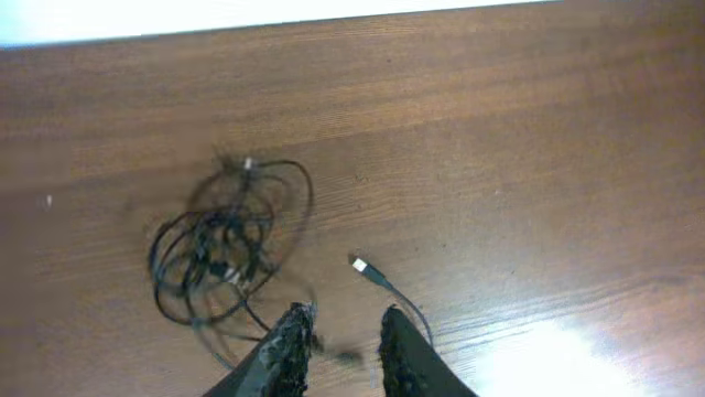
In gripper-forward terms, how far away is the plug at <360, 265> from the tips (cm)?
Close to 26.0 centimeters.
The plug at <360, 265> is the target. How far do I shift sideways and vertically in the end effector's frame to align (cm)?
It's 0.8 centimeters to the right and 17.2 centimeters down in the gripper's frame.
